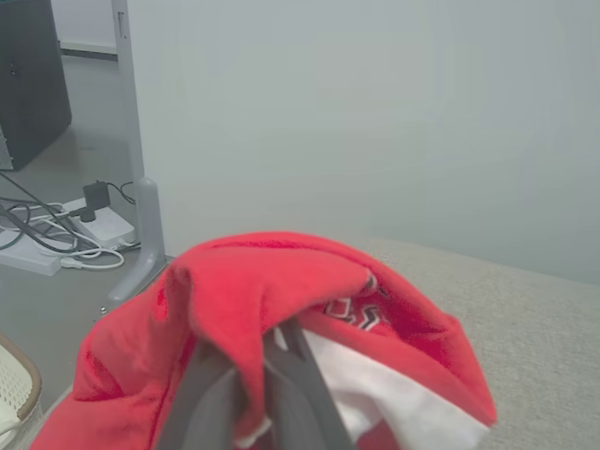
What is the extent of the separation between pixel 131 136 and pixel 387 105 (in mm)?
426

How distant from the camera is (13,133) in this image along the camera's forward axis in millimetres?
1241

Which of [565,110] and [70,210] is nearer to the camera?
[565,110]

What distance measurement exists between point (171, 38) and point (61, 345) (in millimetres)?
568

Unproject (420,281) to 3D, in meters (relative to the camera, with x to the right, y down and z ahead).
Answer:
(0.096, 0.046, 0.355)

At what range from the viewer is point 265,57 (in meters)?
0.61

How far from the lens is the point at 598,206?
596 mm

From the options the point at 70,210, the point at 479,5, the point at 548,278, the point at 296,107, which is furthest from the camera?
the point at 70,210

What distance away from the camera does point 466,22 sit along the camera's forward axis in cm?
53.4

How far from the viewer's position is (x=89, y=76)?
2.17m

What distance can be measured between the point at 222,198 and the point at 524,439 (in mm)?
590

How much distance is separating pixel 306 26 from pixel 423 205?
304 mm

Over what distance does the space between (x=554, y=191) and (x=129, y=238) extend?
33.35 inches

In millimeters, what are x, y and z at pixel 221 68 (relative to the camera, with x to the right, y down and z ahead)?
(-116, -231, 631)

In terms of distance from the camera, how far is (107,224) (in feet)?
3.38

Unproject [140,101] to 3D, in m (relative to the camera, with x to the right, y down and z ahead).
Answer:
(-0.262, -0.202, 0.686)

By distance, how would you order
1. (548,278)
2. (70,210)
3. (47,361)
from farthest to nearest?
(70,210)
(47,361)
(548,278)

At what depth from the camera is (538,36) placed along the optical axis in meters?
0.52

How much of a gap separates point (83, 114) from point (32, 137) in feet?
1.34

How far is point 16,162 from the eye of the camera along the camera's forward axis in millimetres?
1282

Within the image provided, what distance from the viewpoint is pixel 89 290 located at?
0.86 metres

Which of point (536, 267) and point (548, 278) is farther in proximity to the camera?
point (536, 267)

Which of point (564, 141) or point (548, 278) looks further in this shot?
point (564, 141)
